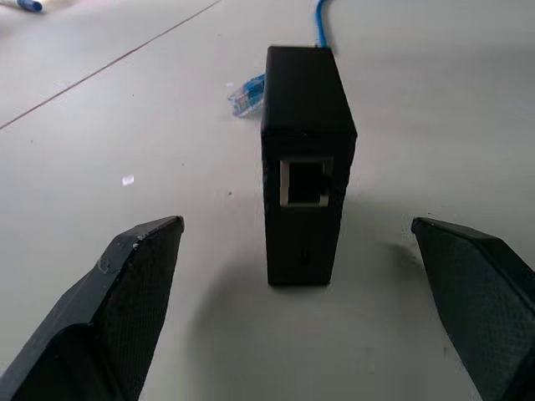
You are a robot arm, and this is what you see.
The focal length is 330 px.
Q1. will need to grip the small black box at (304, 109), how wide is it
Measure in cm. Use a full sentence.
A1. To fit around the small black box at (304, 109), the fingers should spread 2.0 centimetres.

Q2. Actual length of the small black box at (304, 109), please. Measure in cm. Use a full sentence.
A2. Measured end to end, the small black box at (304, 109) is approximately 7.1 centimetres.

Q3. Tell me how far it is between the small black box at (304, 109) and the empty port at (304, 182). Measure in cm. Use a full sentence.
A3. Taking depth into account, the small black box at (304, 109) and the empty port at (304, 182) are 1.7 centimetres apart.

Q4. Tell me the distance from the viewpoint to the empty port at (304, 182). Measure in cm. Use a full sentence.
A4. Relative to the camera, the empty port at (304, 182) sits at a depth of 7.8 centimetres.

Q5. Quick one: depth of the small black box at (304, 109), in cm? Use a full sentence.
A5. Relative to the camera, the small black box at (304, 109) sits at a depth of 7.6 centimetres.

